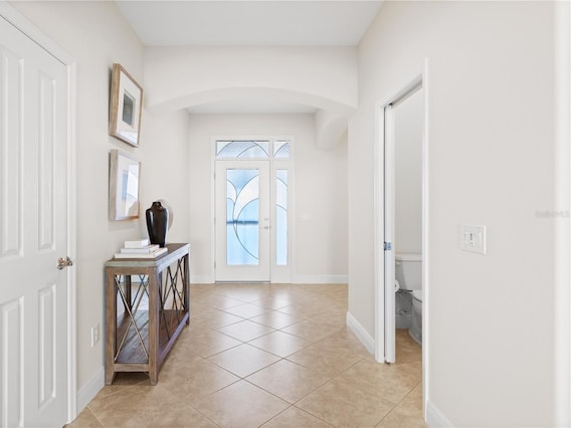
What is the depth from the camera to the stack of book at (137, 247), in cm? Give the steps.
Edge pixels: (117, 252), (166, 251)
Physical size across the line of sight ≈ 35.9 cm
Apparent size = √((166 - 117)² + (252 - 251)²) = 49 px
Focal length ≈ 330 px
Distance = focal length × physical size / apparent size = 330 × 35.9 / 49 = 241.8 cm
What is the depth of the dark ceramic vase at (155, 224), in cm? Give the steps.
Edge pixels: (160, 201), (160, 247)
Physical size across the line of sight ≈ 39.0 cm
Apparent size = 247 - 201 = 46 px
Distance = focal length × physical size / apparent size = 330 × 39.0 / 46 = 279.8 cm
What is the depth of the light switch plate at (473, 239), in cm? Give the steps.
Edge pixels: (473, 225), (473, 252)
Physical size across the line of sight ≈ 12.4 cm
Apparent size = 252 - 225 = 27 px
Distance = focal length × physical size / apparent size = 330 × 12.4 / 27 = 151.6 cm
